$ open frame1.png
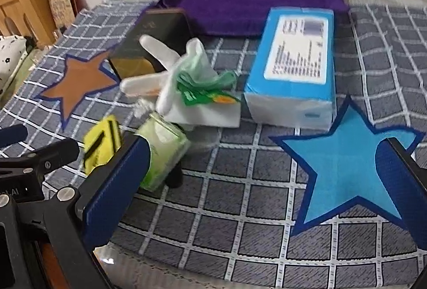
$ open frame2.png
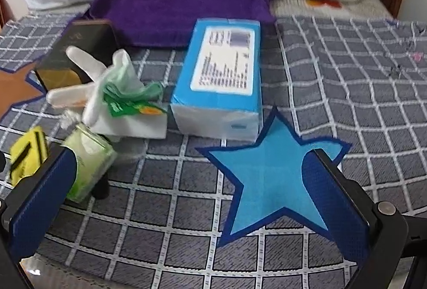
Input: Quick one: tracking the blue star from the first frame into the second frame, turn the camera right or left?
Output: left
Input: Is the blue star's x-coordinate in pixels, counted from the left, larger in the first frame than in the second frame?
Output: yes
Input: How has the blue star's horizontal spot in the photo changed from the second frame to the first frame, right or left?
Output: right
